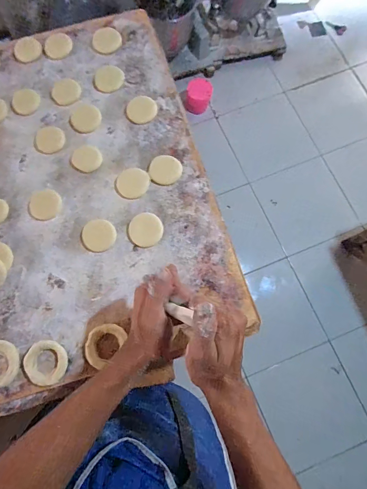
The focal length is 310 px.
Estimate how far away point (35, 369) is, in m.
0.423
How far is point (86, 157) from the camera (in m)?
0.504
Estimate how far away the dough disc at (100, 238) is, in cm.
47.3
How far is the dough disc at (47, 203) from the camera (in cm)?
48.9
